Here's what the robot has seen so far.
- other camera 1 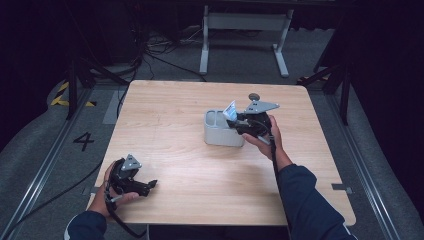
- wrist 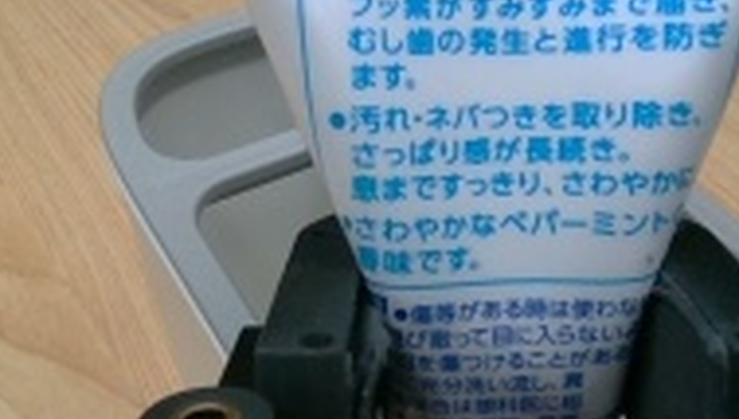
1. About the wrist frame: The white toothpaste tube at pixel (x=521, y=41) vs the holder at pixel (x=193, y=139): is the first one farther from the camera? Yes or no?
no
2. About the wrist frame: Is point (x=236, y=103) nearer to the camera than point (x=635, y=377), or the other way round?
point (x=635, y=377)
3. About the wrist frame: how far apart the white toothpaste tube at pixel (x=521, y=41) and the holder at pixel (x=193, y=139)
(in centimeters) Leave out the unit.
9.9
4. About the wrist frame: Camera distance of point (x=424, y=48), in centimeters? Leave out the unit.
7.1
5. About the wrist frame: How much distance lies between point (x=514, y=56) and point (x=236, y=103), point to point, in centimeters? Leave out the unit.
10.1
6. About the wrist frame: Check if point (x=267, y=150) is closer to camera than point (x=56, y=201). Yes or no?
yes
